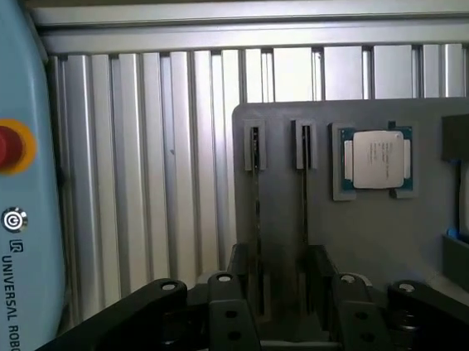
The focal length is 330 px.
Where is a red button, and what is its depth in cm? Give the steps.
Pixel: (6, 147)
Endpoints: (5, 127), (5, 167)
Apparent span = 167 − 127 = 40 px
True span ≈ 2.5 cm
Depth = focal length × true span ÷ apparent span = 330 × 2.5 ÷ 40 = 20.6 cm
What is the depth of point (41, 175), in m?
0.217
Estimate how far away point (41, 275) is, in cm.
21.9
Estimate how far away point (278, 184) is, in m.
0.251
